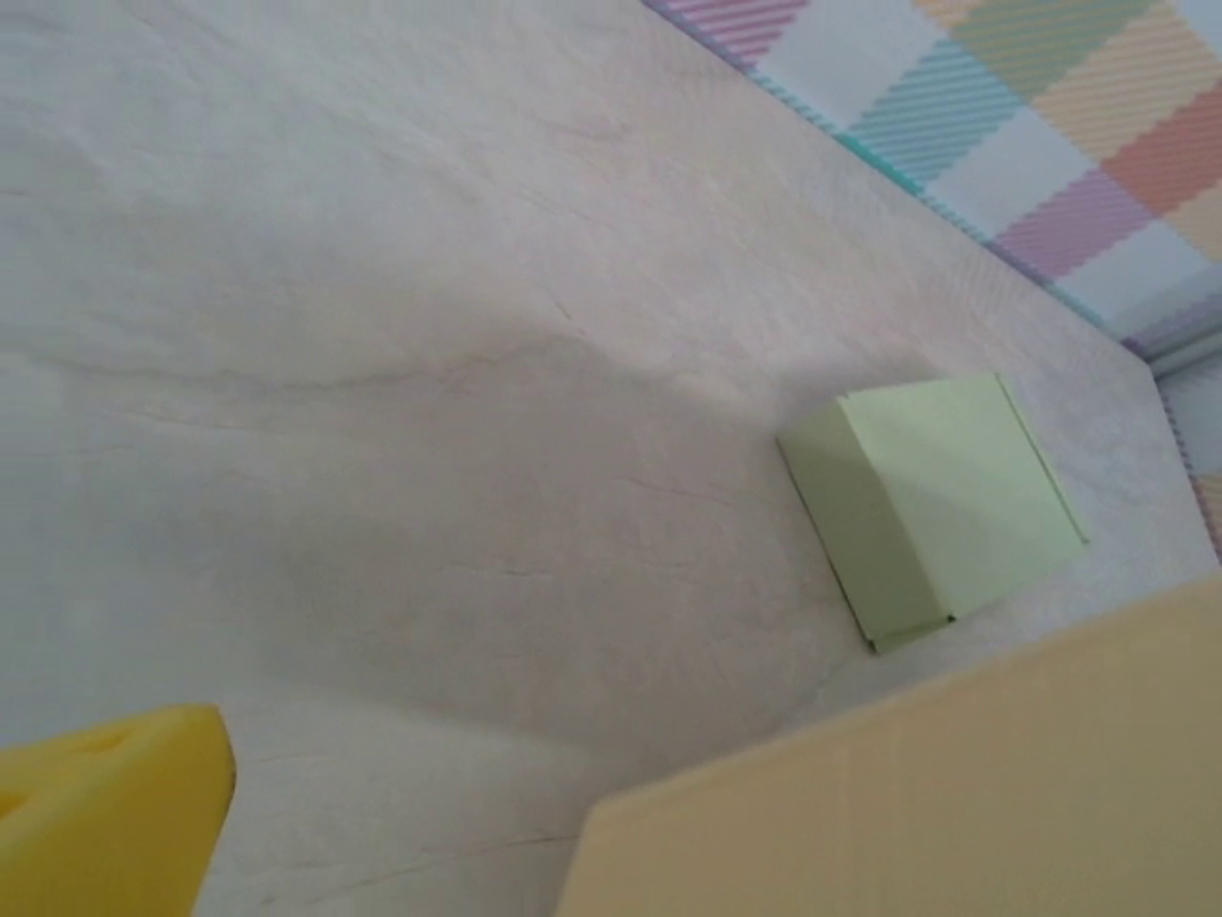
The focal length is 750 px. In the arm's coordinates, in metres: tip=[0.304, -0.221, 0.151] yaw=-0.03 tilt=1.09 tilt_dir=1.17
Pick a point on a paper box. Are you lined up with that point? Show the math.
Paper box: pixel (927, 486)
Where the gripper would land, going straight down: (308, 819)
Error right in the picture ≈ 0.224 m
Error up in the picture ≈ 0.135 m
Picture right, in the arm's axes = (cos(yaw), sin(yaw)) = (cos(-0.03), sin(-0.03)) = (1.000, -0.030)
Picture up, in the arm's axes = (-sin(yaw), cos(yaw)) = (0.030, 1.000)
Move = error right × picture right + error up × picture up = 0.224 × (1.000, -0.030) + 0.135 × (0.030, 1.000) = (0.228, 0.128) m
Goal = tip + move = (0.304, -0.221) + (0.228, 0.128) = (0.532, -0.093) m
Length of the move = √(0.228² + 0.128²) = 0.261 m
Lined up (within 0.02 m)? 0.261 ≥ 0.02, so no
